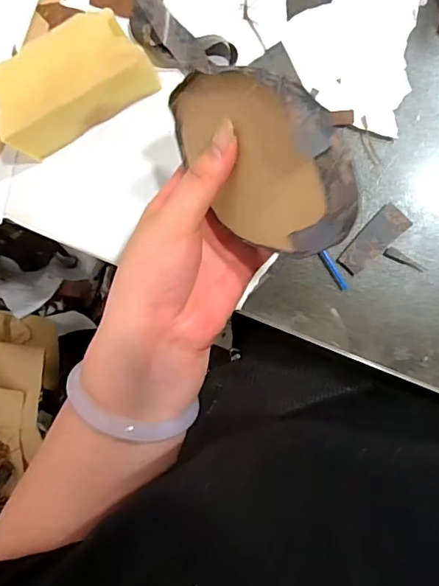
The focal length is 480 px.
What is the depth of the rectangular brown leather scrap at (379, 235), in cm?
37.0
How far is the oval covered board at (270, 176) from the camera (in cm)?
26.4
